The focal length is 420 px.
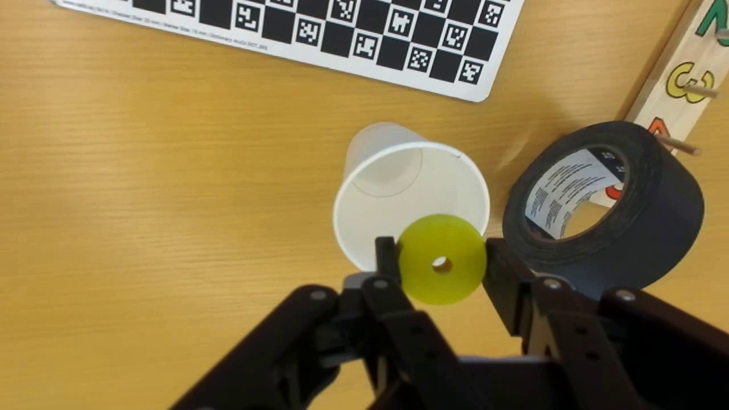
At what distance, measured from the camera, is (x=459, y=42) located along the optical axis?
0.295 metres

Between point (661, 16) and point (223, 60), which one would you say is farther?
point (661, 16)

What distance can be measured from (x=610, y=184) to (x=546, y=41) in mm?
126

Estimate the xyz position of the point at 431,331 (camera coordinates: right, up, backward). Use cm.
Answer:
(1.5, -2.9, -9.6)

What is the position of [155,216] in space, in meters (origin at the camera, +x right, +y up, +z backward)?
(-0.167, -0.007, -0.331)

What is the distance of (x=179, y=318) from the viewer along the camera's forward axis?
1.238ft

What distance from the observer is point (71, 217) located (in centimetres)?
32.3

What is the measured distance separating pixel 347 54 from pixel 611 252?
0.699 feet

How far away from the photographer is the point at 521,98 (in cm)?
32.4

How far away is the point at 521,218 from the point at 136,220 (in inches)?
11.97

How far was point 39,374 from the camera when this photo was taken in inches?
15.26

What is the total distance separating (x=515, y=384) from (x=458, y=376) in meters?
0.017

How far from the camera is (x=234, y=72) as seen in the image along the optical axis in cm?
29.0

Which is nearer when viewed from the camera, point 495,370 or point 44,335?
point 495,370

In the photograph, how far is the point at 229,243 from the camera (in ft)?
1.146

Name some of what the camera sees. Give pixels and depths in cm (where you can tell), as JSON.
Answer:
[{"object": "white cup", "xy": [393, 213], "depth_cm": 32.3}, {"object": "yellow ring", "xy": [433, 236]}, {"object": "black tape roll", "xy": [655, 210], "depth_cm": 24.4}]

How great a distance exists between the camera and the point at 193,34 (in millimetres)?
273

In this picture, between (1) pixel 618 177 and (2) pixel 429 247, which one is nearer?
(2) pixel 429 247
